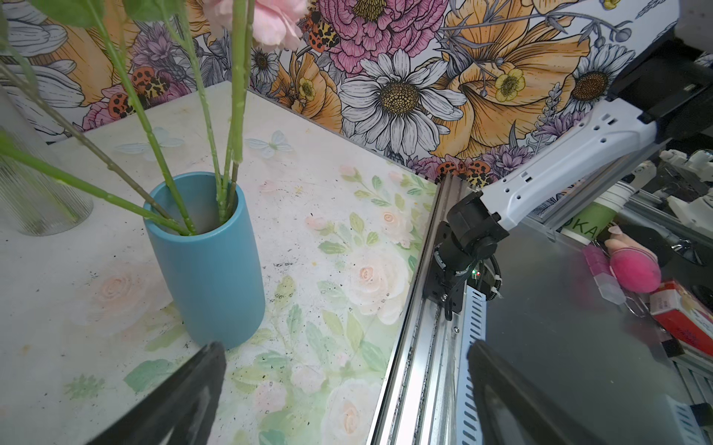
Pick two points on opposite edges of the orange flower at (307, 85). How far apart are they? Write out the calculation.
Real size: about 22.0 cm
Edge pixels: (279, 70), (341, 103)
Size in the image = sqrt((341 - 279)^2 + (103 - 70)^2) = 70 px
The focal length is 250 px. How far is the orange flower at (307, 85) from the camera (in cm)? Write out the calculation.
Distance from the camera = focal length * real size / size in the image = 250 * 22.0 / 70 = 78.6 cm
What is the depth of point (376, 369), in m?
0.354
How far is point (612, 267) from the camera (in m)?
0.581
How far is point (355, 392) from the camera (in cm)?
33.1
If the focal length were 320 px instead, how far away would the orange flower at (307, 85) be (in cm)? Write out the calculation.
Distance from the camera = focal length * real size / size in the image = 320 * 22.0 / 70 = 100.6 cm
